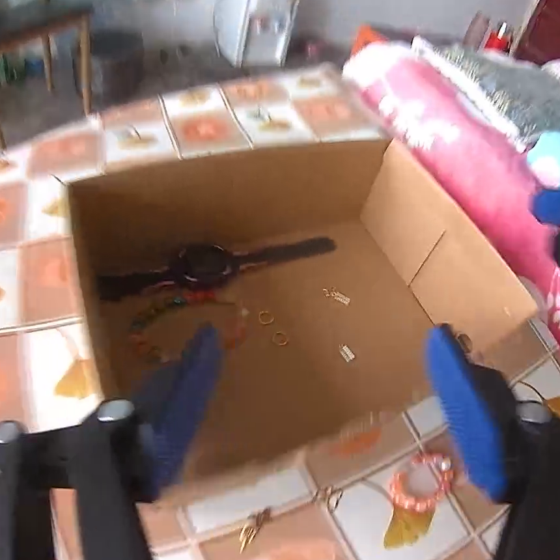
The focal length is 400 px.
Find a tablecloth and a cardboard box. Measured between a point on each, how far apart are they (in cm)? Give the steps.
Tablecloth: at (254, 546), depth ≈ 21.4 cm
Cardboard box: at (456, 247), depth ≈ 33.4 cm
Difference across the image ≈ 26.2 cm
Depth difference = 33.4 - 21.4 = 12.0 cm
Total distance = √(difference across the image² + depth difference²) = √(26.2² + 12.0²) = 28.8 cm
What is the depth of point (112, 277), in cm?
31.1
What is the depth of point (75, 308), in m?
0.30
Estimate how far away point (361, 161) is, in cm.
37.9
